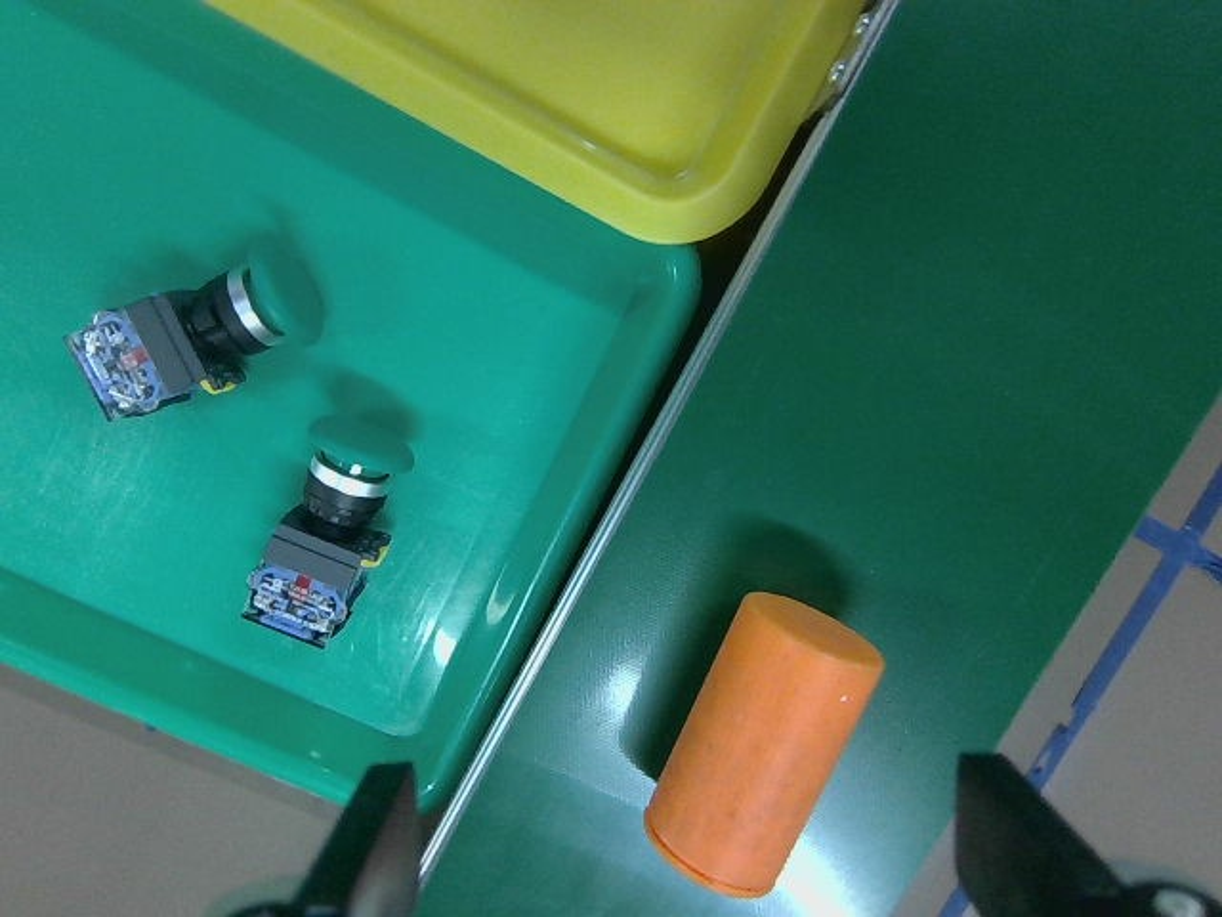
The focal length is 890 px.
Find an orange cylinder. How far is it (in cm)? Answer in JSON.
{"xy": [778, 707], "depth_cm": 25.8}
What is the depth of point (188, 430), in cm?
33.6
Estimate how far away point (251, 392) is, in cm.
33.4
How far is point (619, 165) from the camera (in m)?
0.313
